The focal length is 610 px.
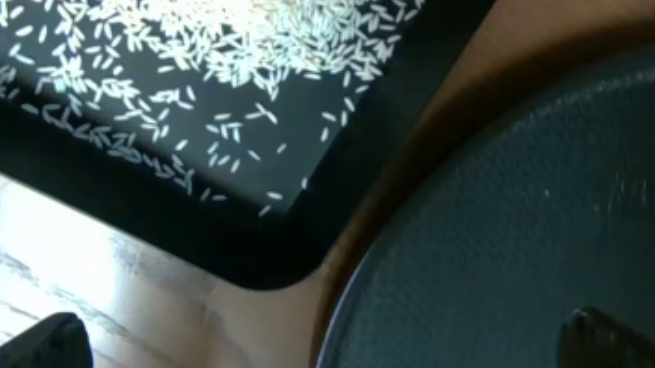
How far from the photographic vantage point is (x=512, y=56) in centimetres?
26.5

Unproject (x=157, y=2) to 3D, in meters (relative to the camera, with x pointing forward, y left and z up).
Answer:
(0.228, 0.066, 0.070)

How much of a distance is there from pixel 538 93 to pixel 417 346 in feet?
0.439

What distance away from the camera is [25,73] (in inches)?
9.04

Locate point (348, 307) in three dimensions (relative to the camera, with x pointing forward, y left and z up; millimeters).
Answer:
(285, -10, -56)

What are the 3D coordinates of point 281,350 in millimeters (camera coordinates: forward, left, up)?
(296, 22, -79)

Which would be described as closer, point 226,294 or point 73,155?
point 73,155

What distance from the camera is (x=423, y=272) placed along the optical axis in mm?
288

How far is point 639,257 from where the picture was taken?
30.8cm

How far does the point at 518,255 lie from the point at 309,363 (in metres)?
0.113

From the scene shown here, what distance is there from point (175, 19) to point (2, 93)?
0.073 metres

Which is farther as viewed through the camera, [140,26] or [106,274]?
[106,274]

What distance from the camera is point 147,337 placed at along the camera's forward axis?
0.281 m

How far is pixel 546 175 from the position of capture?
0.925ft

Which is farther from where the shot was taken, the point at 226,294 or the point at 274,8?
the point at 226,294

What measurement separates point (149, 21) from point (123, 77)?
0.97 inches

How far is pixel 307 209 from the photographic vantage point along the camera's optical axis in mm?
262

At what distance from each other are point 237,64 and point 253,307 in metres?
0.114

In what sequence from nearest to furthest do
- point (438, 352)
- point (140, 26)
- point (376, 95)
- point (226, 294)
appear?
point (140, 26) → point (376, 95) → point (226, 294) → point (438, 352)

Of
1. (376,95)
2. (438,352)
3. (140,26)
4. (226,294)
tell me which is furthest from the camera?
(438,352)

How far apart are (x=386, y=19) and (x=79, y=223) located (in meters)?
0.155

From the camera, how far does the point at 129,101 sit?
24.0 centimetres

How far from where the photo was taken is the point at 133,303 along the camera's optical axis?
10.78 inches
